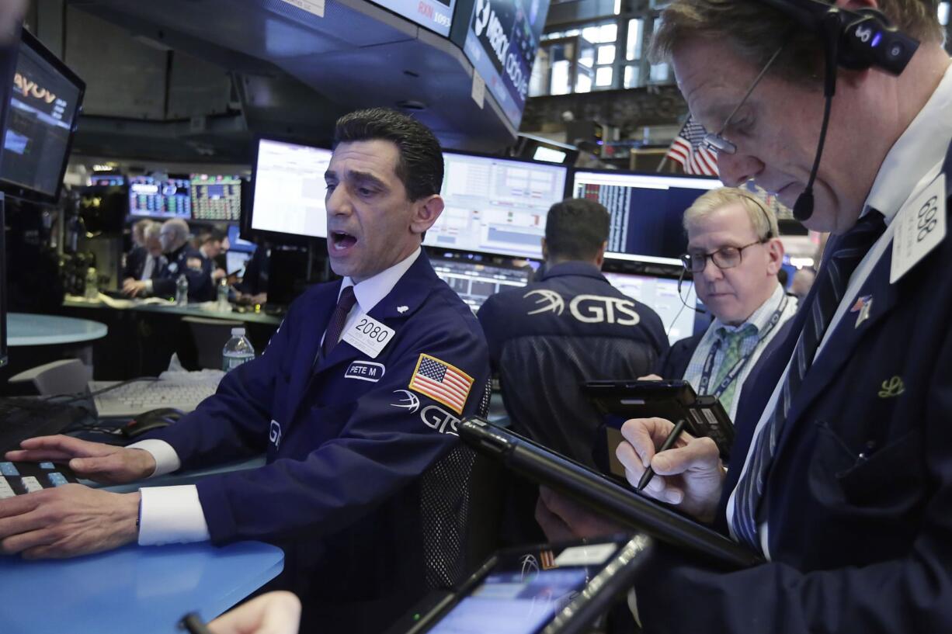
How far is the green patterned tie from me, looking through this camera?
1.86 meters

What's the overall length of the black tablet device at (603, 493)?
0.33 meters

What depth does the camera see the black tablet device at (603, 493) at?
0.87 meters

